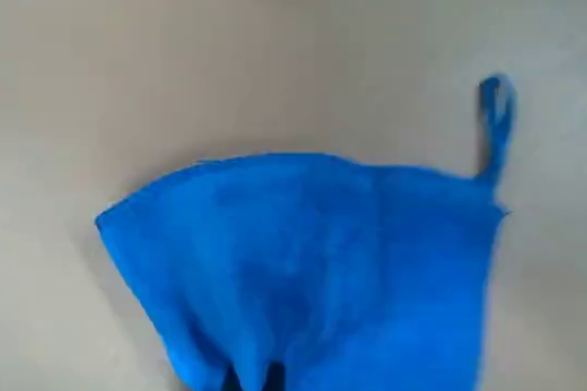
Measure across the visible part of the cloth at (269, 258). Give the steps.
True span ≈ 15.0 cm
Opposite edges: (105, 244), (485, 278)
Span in pixels = sqrt((485 - 105)^2 + (278 - 244)^2) = 382 px
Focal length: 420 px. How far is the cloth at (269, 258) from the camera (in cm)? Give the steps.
Depth = focal length * true span / span in pixels = 420 * 15.0 / 382 = 16.5 cm
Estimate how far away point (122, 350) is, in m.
0.18
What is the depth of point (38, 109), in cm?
17.8
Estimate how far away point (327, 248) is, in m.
0.16
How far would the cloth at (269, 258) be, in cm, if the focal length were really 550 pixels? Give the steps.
Depth = focal length * true span / span in pixels = 550 * 15.0 / 382 = 21.6 cm
